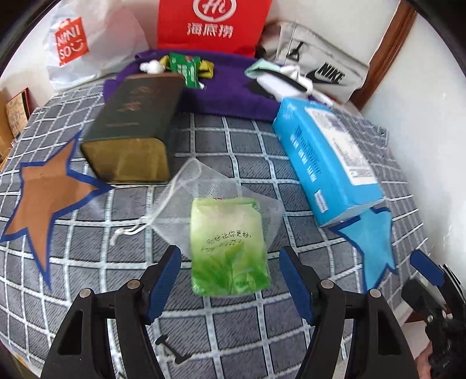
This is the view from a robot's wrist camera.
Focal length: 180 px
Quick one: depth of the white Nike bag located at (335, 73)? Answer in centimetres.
32 cm
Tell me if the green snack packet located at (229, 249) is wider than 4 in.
No
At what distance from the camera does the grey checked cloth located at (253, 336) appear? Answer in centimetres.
12 cm
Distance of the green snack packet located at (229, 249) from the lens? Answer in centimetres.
12 cm
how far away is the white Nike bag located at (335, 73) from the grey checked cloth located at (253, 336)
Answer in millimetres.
559 mm
